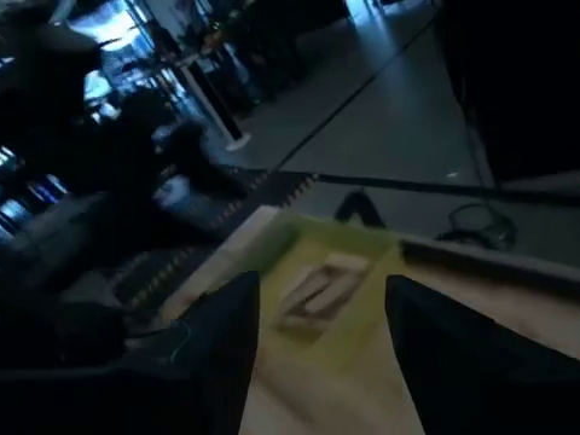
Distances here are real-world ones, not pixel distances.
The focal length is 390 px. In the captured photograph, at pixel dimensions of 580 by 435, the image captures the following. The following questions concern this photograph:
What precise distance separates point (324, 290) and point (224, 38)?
13.842 ft

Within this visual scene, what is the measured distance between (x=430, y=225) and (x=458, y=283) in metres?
1.42

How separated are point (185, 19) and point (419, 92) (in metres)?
2.47

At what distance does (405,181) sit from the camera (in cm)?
215.8

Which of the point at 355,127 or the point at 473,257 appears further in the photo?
the point at 355,127

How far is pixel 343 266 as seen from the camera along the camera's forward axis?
572 mm

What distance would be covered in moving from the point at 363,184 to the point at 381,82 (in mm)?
1502

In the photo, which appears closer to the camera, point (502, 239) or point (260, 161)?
point (502, 239)

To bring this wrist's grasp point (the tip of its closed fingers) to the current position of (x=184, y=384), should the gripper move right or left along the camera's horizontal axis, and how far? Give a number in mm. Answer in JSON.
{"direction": "left", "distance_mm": 24}

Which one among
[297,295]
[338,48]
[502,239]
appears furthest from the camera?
[338,48]

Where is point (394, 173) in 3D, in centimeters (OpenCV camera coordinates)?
(59.9, -25.3, 225.7)

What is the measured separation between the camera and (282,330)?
0.54 meters

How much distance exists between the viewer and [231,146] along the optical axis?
4.05 meters

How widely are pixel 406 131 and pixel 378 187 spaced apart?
551mm

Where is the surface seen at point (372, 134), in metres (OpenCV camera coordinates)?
(0.581, -0.581, 2.764)

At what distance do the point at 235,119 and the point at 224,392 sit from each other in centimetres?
459.9

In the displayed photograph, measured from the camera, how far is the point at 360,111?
10.439 feet

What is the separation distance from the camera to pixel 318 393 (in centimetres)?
45.3

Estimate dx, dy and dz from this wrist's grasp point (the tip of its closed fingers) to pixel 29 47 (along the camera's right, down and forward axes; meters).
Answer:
(-0.208, -0.148, 0.188)

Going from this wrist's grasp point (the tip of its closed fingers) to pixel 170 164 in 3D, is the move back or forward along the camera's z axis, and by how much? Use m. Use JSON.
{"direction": "forward", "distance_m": 0.270}

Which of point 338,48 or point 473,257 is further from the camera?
point 338,48

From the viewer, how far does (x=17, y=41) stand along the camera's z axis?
31.5 cm

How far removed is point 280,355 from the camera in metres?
0.52

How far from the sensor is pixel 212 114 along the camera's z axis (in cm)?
399.8

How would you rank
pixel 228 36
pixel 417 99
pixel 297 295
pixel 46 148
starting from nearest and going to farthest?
pixel 46 148, pixel 297 295, pixel 417 99, pixel 228 36

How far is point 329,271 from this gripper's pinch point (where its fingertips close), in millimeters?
467

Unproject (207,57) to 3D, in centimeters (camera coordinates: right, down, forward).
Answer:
(-87.2, -168.9, 414.6)
